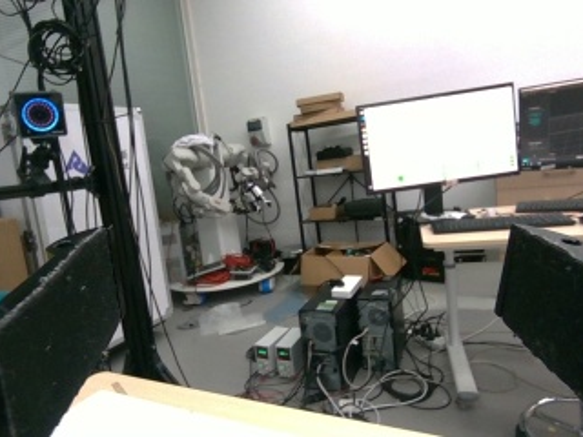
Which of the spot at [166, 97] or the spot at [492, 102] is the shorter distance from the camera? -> The spot at [492, 102]
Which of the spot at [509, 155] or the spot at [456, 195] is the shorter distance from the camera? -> The spot at [509, 155]
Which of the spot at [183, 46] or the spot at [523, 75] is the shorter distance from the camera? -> The spot at [523, 75]
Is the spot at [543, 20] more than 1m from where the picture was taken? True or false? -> True
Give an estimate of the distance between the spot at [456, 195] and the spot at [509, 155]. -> Approx. 1.29m
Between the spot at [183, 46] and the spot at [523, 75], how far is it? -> Approx. 2.97m
